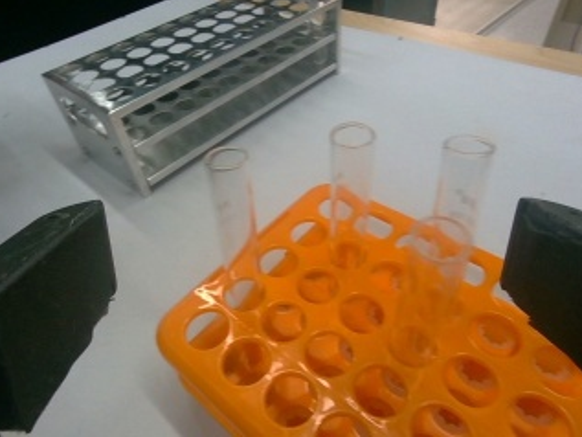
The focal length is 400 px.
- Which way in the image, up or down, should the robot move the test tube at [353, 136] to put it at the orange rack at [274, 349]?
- Down.
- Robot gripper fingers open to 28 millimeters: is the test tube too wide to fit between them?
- No.
